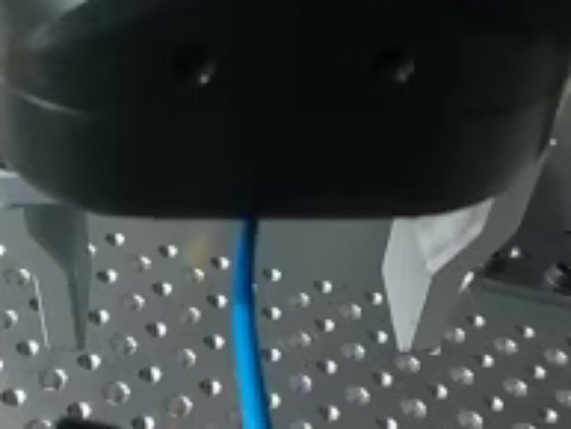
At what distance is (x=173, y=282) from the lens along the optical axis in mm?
315

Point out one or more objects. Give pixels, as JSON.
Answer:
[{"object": "thin blue cable", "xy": [255, 421]}]

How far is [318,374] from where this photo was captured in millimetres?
303

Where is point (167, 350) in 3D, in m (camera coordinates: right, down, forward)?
(-0.039, 0.045, 0.290)

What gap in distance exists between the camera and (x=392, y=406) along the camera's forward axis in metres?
0.303

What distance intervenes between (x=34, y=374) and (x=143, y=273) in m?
0.062

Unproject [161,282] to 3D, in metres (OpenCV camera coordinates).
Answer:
(-0.044, 0.024, 0.314)

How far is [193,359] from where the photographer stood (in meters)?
0.294

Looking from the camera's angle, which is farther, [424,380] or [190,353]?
[424,380]

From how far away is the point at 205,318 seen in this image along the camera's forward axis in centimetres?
30.7

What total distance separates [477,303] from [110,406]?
158 millimetres

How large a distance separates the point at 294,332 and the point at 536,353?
0.095 m

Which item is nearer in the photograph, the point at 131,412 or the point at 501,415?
the point at 131,412

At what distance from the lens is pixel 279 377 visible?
0.297 m

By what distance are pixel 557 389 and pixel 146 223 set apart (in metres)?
0.161

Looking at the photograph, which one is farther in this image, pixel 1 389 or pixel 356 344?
pixel 356 344

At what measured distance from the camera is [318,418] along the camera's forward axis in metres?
0.289

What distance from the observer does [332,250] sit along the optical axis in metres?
0.356
